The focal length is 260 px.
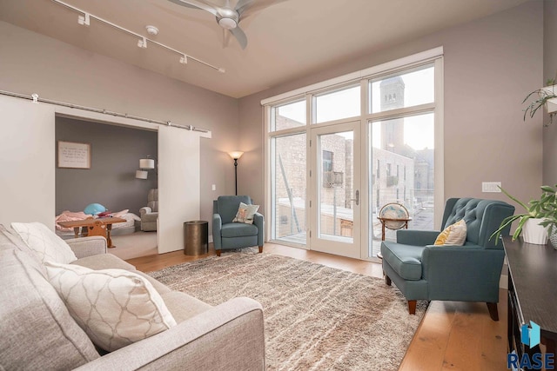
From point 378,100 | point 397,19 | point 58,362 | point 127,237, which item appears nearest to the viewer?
point 58,362

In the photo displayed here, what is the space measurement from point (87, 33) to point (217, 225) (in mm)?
2974

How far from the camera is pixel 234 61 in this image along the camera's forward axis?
3.90m

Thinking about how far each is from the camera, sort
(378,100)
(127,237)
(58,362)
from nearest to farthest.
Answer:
(58,362)
(378,100)
(127,237)

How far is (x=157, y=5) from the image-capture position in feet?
8.80

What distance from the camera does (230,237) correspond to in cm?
404

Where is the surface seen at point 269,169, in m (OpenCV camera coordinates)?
(-0.18, -0.30, 4.99)

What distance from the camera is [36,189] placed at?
3082mm

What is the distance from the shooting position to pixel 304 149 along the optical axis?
15.1 ft

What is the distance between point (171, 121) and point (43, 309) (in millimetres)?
4273

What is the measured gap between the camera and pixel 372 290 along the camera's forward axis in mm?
2684

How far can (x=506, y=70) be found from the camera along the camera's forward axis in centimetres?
279

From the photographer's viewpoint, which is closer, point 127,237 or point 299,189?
point 299,189

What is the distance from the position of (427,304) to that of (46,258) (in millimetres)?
3086

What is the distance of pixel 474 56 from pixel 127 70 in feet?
15.4

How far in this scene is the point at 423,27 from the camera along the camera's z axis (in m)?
3.12

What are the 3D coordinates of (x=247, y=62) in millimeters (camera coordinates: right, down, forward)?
(-475, -1888, 3957)

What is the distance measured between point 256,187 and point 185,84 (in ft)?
7.54

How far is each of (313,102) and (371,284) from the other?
302 centimetres

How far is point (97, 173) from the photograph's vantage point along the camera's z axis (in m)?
6.48

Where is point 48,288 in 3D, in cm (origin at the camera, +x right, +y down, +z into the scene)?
(-62, 28, 70)

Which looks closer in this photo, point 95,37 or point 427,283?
point 427,283

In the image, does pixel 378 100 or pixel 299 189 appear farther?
pixel 299 189
